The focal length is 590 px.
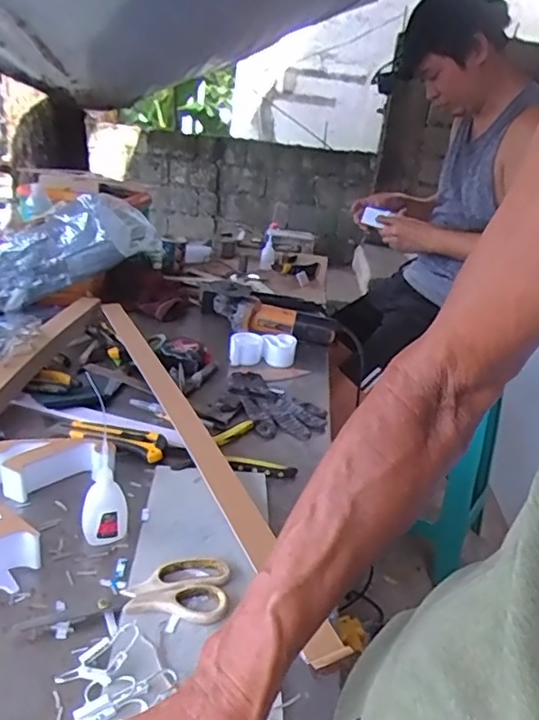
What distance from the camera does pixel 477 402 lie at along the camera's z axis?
1.279 ft

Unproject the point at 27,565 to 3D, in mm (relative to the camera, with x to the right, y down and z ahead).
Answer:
(-228, 194, 549)

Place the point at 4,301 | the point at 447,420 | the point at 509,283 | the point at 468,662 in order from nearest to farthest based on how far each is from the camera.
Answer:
the point at 468,662 < the point at 509,283 < the point at 447,420 < the point at 4,301

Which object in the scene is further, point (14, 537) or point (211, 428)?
point (211, 428)

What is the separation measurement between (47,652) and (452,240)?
1310 mm

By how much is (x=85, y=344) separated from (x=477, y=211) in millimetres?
974

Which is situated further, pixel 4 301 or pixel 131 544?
pixel 4 301

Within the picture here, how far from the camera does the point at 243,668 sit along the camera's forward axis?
1.092ft

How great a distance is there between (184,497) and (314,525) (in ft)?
1.14

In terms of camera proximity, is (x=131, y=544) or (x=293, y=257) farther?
(x=293, y=257)

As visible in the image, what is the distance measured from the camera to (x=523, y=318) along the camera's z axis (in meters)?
0.31

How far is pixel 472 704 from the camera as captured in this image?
21.3cm

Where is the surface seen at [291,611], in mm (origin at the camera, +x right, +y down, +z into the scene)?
(13, 148, 342)

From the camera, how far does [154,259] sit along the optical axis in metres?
1.53

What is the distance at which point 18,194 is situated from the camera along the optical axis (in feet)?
4.69

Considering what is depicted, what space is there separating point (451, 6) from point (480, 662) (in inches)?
59.94

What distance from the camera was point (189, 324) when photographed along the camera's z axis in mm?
1287

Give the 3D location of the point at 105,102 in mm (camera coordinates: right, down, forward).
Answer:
(-704, -1103, 2546)

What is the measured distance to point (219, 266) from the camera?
168.1 centimetres

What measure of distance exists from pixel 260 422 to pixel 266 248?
3.278 ft

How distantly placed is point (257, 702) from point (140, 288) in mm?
1113

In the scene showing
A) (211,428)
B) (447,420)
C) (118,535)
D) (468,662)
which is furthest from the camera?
(211,428)

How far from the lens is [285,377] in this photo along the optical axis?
105.8cm
